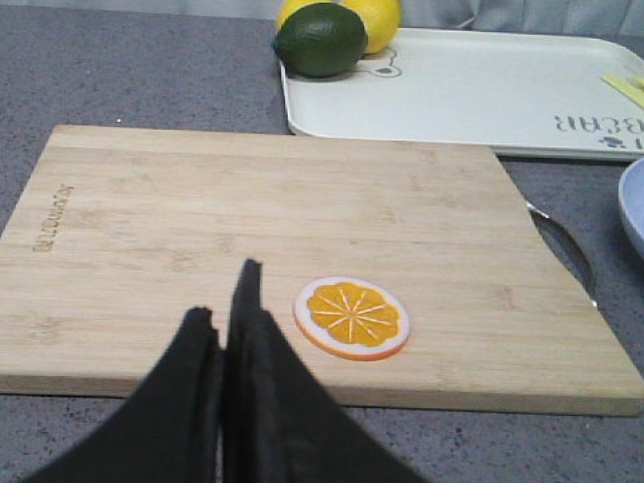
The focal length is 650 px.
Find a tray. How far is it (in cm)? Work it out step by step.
Location: (524, 95)
Edge pixels: (283, 82), (629, 101)
Apparent size = sqrt((629 - 283)^2 + (101 - 82)^2) = 347 px
True size ≈ 32.2 cm
Depth = focal length * true size / apparent size = 650 * 32.2 / 347 = 60.3 cm
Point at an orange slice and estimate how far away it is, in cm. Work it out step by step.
Location: (348, 316)
Edge pixels: (295, 304), (408, 332)
Apparent size = sqrt((408 - 295)^2 + (332 - 304)^2) = 116 px
True size ≈ 5.7 cm
Depth = focal length * true size / apparent size = 650 * 5.7 / 116 = 31.9 cm
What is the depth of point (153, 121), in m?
0.540
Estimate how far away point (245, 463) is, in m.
0.090
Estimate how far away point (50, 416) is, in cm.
29.6
